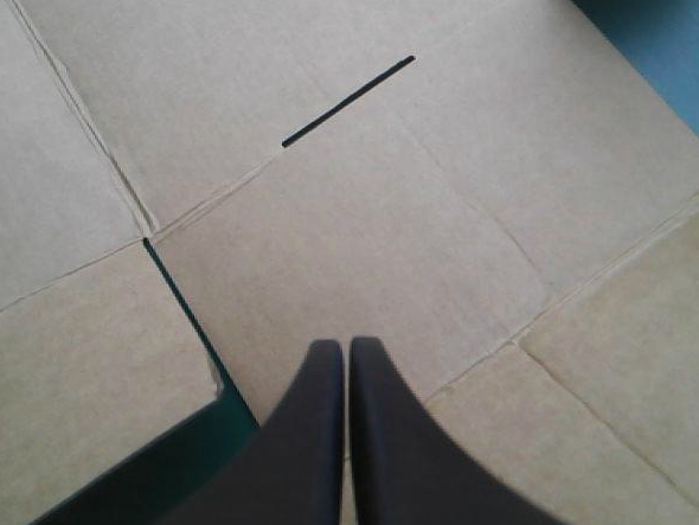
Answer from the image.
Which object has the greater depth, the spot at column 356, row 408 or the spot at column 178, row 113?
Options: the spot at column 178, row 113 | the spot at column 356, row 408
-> the spot at column 178, row 113
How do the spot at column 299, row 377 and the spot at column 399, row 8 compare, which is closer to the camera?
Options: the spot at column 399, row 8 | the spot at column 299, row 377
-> the spot at column 299, row 377
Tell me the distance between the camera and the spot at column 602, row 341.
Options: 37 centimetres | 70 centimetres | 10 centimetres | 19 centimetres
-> 19 centimetres
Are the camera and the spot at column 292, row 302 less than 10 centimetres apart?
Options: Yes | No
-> No
